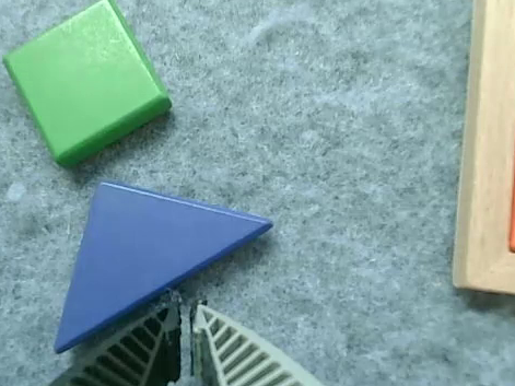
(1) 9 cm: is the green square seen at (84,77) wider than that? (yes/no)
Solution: No
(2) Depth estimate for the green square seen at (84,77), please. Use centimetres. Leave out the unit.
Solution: 13.4
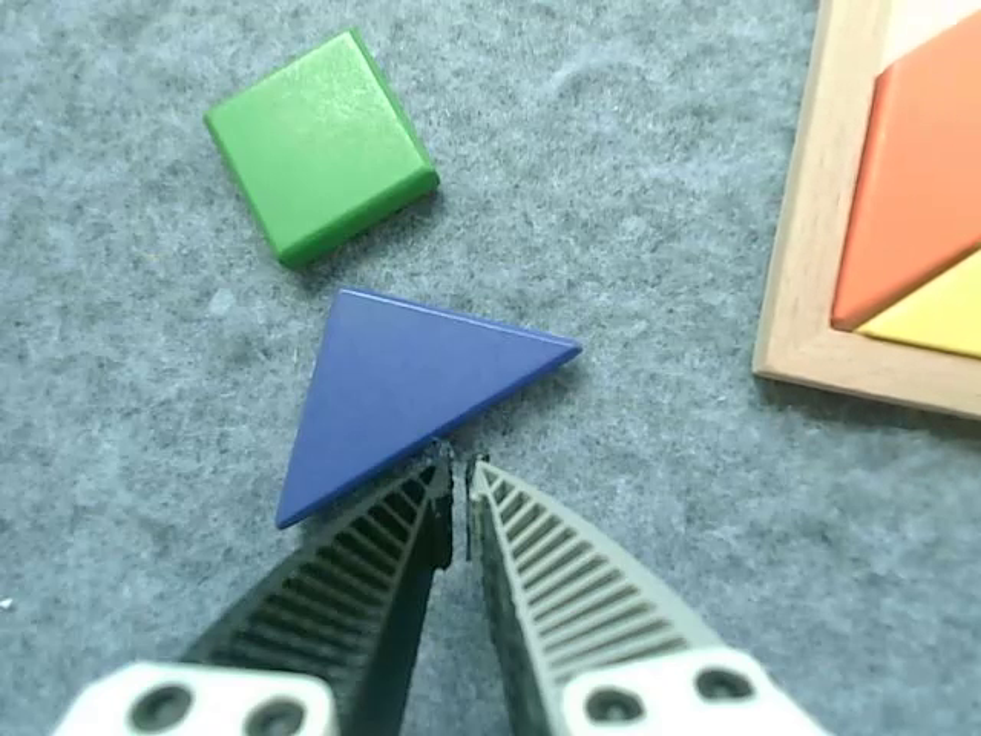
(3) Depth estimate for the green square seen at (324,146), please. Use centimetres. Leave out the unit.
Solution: 13.4
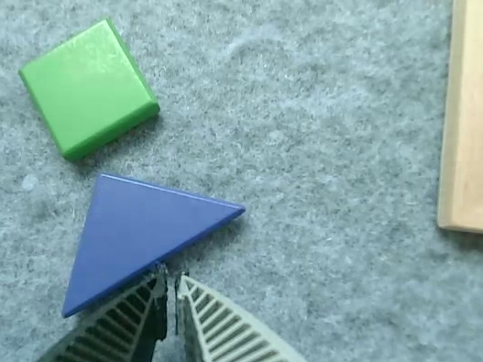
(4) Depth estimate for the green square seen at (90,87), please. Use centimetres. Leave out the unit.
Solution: 13.4
